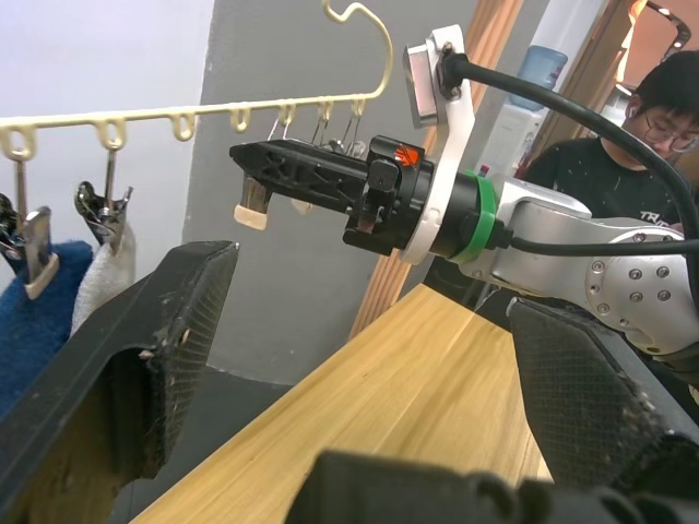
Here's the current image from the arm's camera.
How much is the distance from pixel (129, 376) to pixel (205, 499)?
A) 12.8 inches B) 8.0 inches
A

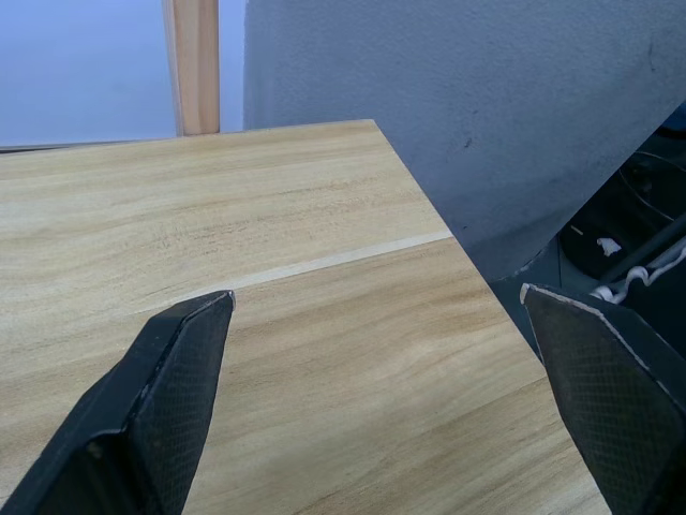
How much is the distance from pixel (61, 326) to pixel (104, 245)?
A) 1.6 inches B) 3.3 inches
A

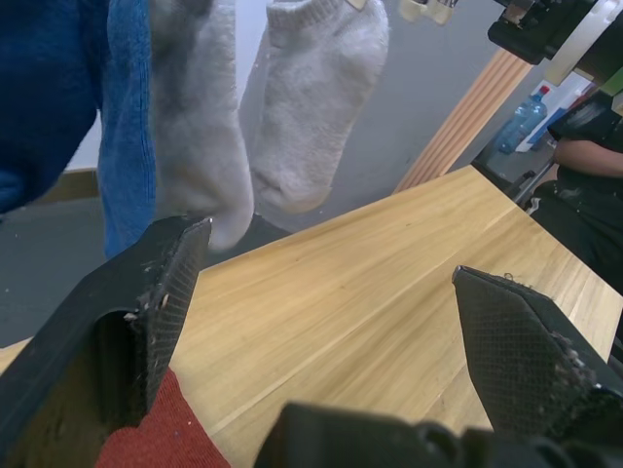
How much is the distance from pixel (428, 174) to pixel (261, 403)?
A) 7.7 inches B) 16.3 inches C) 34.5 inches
B

